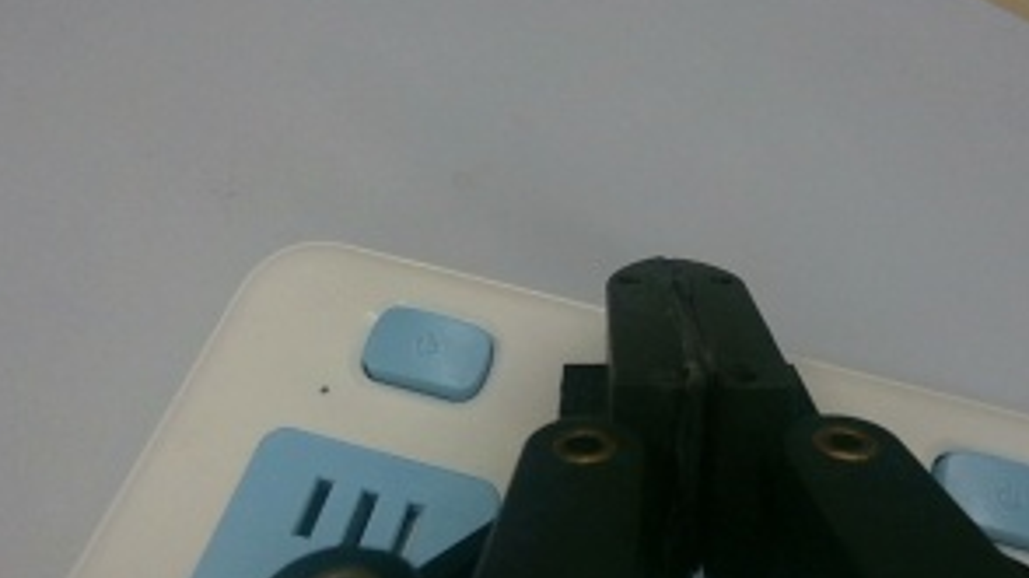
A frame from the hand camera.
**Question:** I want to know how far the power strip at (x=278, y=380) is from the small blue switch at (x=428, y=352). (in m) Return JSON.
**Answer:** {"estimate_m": 0.022}

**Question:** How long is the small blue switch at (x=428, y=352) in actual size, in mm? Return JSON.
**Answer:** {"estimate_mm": 18}

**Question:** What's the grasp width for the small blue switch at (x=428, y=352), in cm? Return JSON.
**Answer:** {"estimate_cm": 1.1}

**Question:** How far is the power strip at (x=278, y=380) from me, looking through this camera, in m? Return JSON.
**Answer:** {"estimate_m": 0.109}

